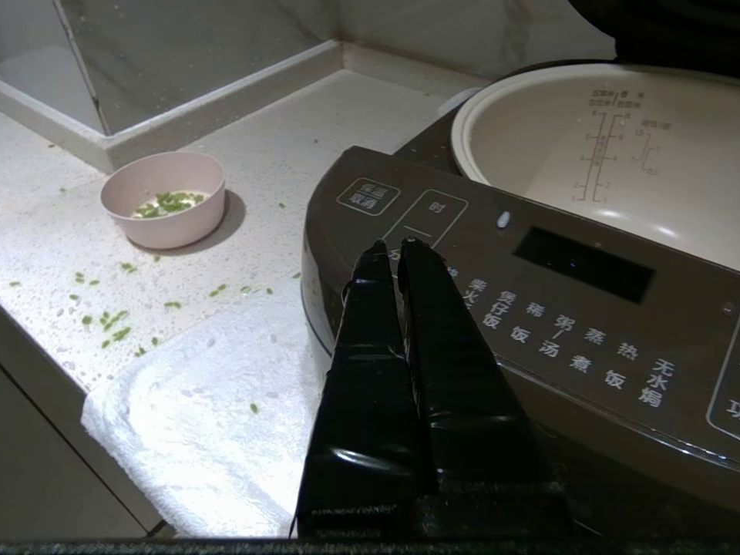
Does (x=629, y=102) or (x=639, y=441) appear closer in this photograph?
(x=639, y=441)

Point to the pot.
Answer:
(676,169)

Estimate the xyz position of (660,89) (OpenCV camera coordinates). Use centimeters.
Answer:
(20.8, -13.4, 35.4)

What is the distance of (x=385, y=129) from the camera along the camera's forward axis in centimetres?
65.6

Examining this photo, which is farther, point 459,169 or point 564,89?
point 564,89

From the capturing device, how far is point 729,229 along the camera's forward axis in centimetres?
36.1

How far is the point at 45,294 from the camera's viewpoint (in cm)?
43.6

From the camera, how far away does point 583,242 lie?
0.556 feet

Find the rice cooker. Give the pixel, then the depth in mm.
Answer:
[561, 309], 152 mm

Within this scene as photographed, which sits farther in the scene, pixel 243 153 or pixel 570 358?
pixel 243 153

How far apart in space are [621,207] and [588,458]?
13.03 inches

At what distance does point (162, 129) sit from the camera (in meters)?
0.590

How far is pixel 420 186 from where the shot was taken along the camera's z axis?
0.647ft

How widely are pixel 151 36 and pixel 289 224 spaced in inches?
10.75

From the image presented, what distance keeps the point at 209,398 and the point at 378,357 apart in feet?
0.957

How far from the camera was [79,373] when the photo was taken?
1.230ft

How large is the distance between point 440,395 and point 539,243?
0.343 feet

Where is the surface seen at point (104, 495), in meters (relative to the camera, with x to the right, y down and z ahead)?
(-0.460, 0.377, 0.835)

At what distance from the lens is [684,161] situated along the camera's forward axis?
0.373m

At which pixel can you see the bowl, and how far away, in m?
[163, 199], 0.529 m
